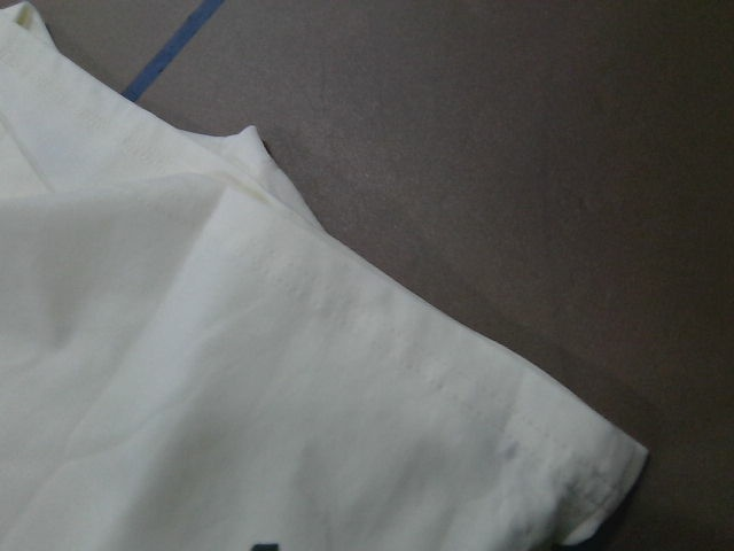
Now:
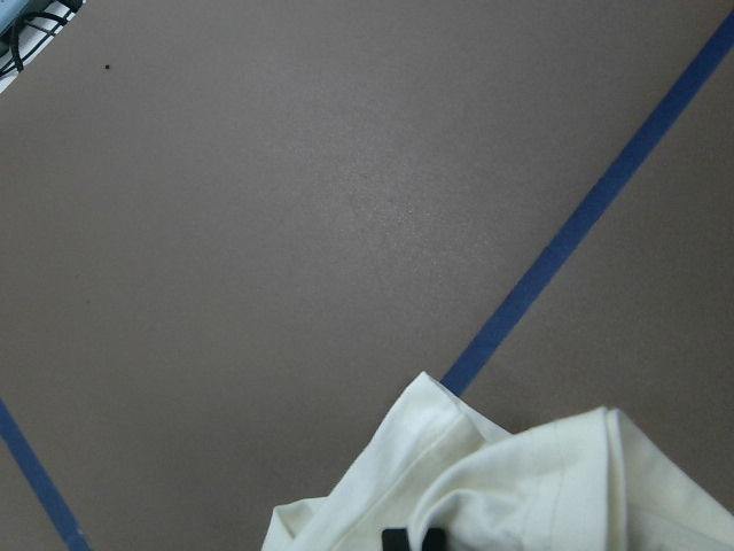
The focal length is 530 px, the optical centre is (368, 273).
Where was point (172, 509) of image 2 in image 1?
out of view
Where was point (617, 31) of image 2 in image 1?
out of view
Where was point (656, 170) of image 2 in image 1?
out of view
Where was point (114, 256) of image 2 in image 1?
out of view
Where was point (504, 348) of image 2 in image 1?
[180, 54]
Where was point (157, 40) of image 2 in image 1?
out of view
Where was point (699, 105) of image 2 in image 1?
out of view
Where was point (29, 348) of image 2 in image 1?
out of view
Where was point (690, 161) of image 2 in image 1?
out of view
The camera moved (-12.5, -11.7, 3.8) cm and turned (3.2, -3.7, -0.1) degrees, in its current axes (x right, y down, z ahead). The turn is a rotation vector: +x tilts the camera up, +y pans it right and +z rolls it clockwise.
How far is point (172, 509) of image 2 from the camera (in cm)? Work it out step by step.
Same point in image 1: out of view, so can't triangulate
Depth by eye ≈ 23.6 cm
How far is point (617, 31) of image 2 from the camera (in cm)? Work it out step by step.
Same point in image 1: out of view, so can't triangulate
Depth by eye ≈ 25.3 cm
